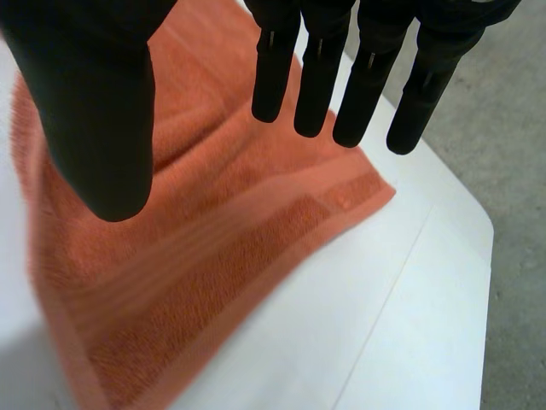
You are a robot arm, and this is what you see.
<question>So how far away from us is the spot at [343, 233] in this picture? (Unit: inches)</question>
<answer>Roughly 12.7 in</answer>
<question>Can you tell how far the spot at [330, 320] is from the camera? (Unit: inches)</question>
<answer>Roughly 10.1 in</answer>
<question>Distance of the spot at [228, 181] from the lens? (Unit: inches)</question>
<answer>Roughly 10.8 in</answer>
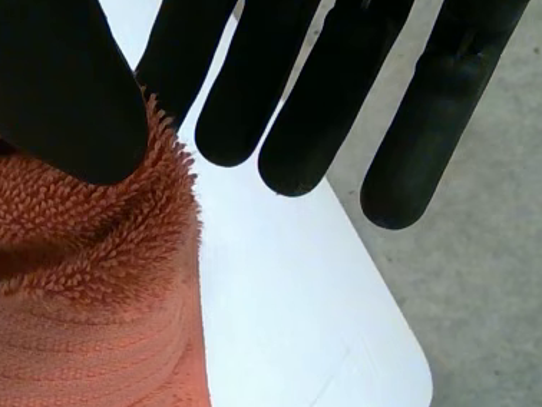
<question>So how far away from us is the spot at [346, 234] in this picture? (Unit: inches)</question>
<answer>Roughly 26.8 in</answer>
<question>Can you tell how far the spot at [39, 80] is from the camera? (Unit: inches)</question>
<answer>Roughly 2.5 in</answer>
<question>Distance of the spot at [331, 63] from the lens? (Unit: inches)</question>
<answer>Roughly 5.1 in</answer>
